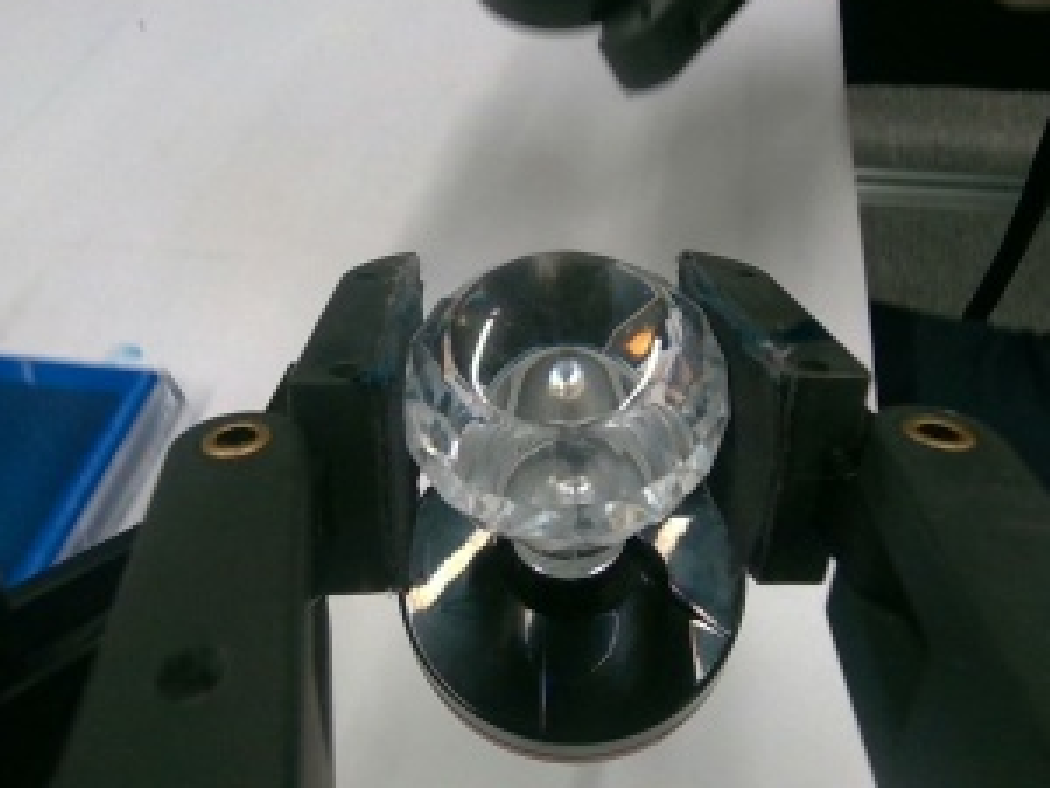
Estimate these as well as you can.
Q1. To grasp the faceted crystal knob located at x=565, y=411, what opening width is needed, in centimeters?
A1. Approximately 3.5 cm

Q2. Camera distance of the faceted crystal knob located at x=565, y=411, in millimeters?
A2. Approximately 86 mm

